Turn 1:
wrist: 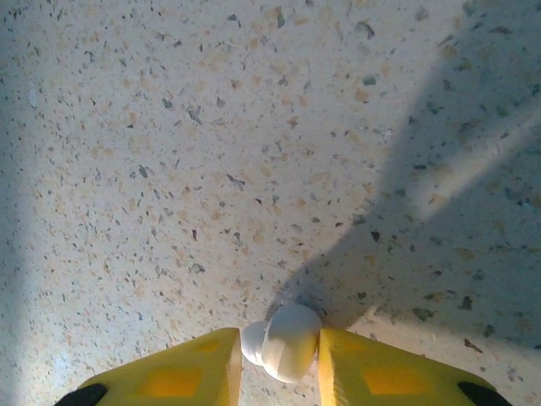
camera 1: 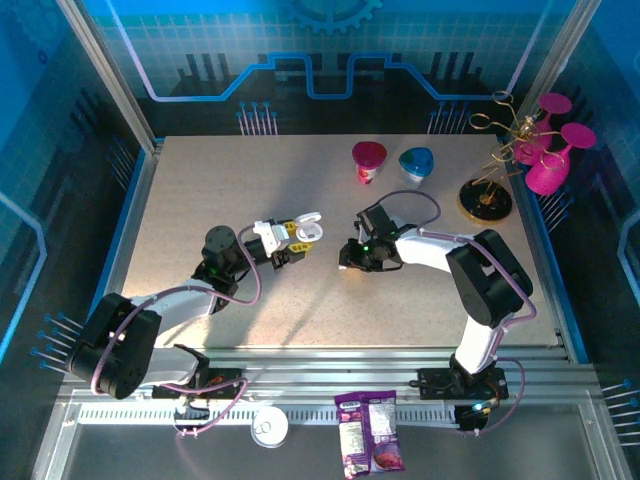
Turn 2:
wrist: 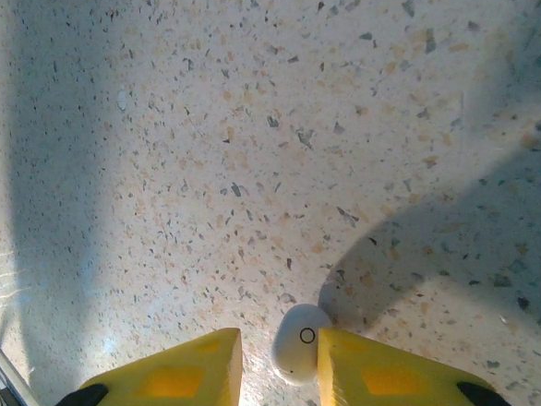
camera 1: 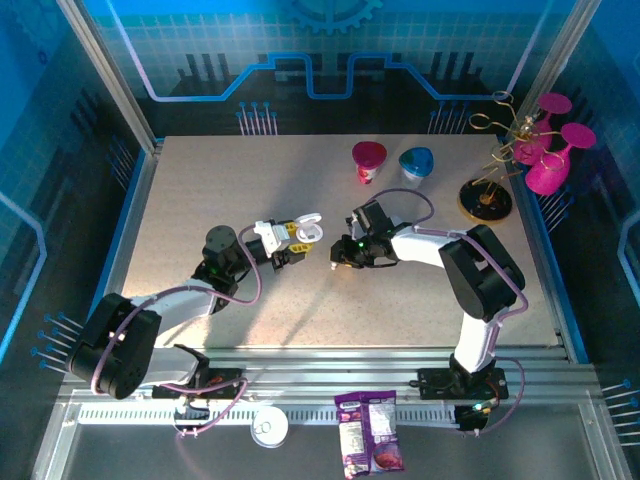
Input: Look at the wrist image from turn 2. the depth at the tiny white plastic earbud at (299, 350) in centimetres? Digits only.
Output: 9.6
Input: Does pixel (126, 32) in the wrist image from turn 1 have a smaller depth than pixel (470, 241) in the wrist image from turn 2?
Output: nope
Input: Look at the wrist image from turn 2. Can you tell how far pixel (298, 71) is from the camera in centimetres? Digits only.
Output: 9.6
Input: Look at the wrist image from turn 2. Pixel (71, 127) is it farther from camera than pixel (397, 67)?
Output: yep
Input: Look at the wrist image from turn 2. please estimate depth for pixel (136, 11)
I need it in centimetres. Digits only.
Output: 13.5
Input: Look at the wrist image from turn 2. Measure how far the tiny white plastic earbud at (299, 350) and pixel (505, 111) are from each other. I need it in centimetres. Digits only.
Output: 7.3
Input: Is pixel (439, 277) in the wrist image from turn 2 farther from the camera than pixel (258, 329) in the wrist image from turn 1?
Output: nope
